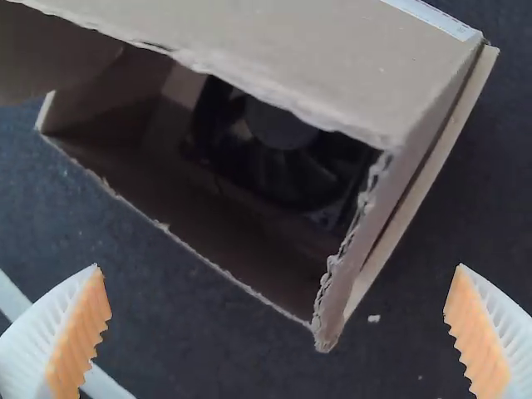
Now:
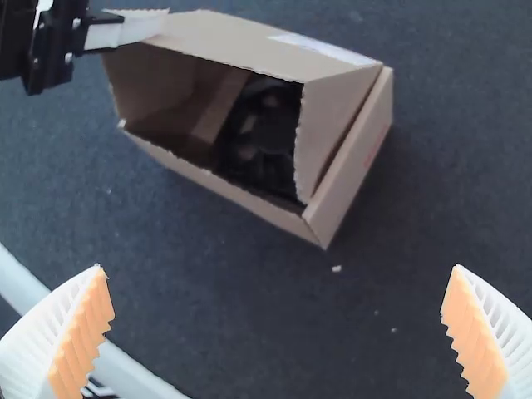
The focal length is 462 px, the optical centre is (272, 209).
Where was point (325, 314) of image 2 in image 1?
[352, 375]
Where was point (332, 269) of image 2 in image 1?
[368, 320]
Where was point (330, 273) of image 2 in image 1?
[364, 324]
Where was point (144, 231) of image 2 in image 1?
[109, 234]
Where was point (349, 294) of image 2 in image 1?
[387, 353]
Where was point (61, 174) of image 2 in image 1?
[10, 145]
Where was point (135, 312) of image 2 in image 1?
[111, 339]
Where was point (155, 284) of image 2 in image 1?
[130, 308]
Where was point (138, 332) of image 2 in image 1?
[117, 361]
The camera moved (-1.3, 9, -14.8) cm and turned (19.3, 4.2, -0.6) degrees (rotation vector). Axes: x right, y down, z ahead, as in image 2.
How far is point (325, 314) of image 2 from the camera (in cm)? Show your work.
Same point in image 1: (352, 375)
Lens distortion: too large to triangulate
Estimated depth ≈ 35.0 cm
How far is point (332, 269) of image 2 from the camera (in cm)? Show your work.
Same point in image 1: (368, 320)
Lens distortion: too large to triangulate
Estimated depth ≈ 35.9 cm
